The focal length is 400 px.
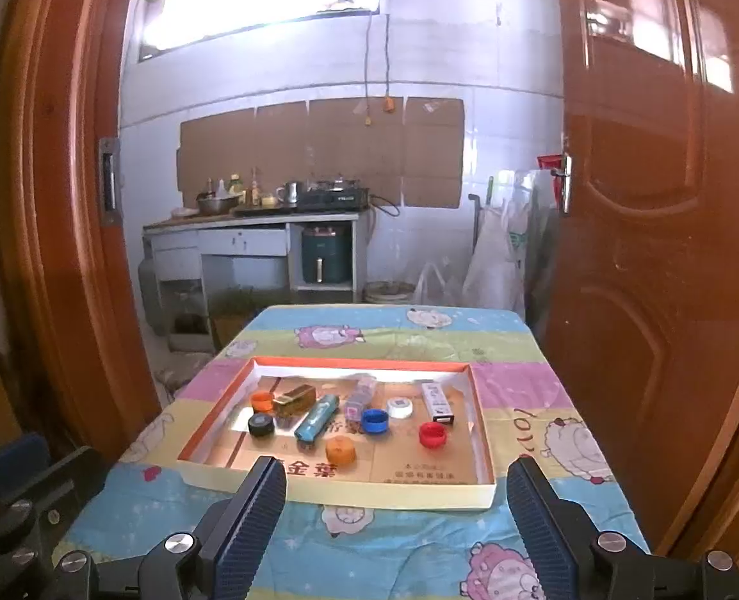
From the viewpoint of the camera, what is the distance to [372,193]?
2.257 metres

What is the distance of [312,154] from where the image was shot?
223.2cm

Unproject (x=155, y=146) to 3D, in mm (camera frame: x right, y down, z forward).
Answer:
(-1489, -1111, 2326)

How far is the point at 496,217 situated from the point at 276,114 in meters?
1.454

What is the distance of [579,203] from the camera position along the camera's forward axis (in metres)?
0.965

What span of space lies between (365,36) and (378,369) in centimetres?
224.6

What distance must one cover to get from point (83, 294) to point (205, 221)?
1.665 meters

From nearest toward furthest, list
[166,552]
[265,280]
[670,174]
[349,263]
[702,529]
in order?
[166,552], [702,529], [670,174], [349,263], [265,280]

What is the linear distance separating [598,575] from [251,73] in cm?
268.1

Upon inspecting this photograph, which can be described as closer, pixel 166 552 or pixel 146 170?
pixel 166 552

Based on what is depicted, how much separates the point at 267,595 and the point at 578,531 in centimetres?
25.6

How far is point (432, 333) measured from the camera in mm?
686

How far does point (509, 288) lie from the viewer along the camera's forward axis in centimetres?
157.2

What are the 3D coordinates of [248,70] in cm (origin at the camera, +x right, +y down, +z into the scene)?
(-77.9, -147.8, 212.4)

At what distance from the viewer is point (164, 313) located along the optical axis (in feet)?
7.043

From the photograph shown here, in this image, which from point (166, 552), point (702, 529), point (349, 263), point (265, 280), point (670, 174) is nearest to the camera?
point (166, 552)

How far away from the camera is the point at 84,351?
342mm

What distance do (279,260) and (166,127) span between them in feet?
4.365

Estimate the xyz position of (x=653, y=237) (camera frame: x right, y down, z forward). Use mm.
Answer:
(537, -143, 612)

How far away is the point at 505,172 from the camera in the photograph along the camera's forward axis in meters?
2.137

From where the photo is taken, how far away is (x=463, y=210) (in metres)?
2.207

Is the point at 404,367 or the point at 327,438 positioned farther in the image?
the point at 404,367

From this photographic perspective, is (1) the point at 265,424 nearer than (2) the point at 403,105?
Yes
